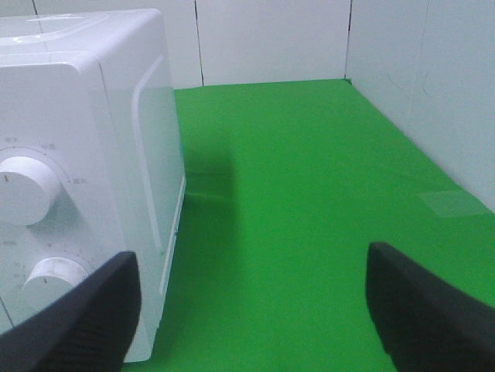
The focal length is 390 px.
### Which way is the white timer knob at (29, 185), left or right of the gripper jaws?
Left.

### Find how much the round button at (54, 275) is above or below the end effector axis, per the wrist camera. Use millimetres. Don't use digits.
Down by seventy-six millimetres.

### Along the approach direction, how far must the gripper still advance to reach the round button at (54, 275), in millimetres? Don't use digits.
One hundred seven millimetres.

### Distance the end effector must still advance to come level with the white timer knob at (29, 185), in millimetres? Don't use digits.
Ninety-nine millimetres.

